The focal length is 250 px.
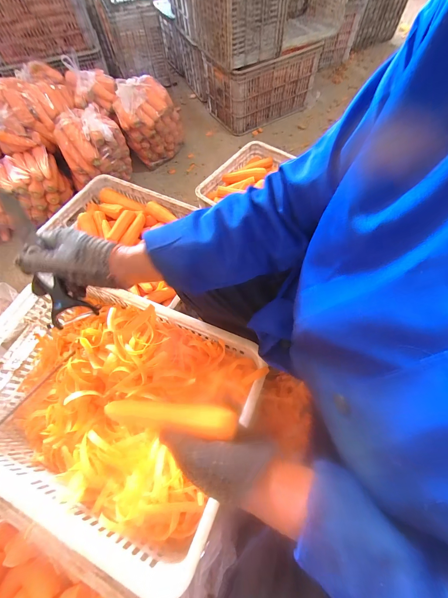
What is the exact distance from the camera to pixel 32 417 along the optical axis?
0.61 m

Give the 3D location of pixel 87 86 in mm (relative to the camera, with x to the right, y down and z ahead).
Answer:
(-639, -992, 1185)

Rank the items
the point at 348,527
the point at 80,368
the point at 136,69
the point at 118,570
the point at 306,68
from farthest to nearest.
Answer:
the point at 136,69
the point at 306,68
the point at 80,368
the point at 118,570
the point at 348,527

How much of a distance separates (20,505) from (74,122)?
127.5cm

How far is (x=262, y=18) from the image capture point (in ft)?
3.50

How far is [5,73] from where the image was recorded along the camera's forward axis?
4.826 feet

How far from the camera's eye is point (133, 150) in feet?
3.94

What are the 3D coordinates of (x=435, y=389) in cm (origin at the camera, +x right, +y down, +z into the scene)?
(14.8, 6.3, 17.8)

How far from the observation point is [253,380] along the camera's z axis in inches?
19.79

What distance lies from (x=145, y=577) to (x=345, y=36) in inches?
98.63

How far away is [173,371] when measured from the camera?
563 millimetres

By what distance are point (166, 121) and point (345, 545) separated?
56.28 inches

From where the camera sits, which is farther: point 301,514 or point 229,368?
point 229,368

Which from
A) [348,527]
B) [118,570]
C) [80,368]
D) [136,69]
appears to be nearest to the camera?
[348,527]

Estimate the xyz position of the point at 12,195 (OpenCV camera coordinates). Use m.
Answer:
(-0.857, -0.420, 1.030)

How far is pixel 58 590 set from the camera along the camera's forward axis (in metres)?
0.47

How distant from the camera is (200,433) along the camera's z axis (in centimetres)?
29.4

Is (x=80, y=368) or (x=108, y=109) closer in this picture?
(x=80, y=368)

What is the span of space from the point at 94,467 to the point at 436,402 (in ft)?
1.96

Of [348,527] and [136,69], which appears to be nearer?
[348,527]

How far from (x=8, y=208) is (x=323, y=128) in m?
1.86

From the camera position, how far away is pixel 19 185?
1020mm

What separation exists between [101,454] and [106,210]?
723 mm
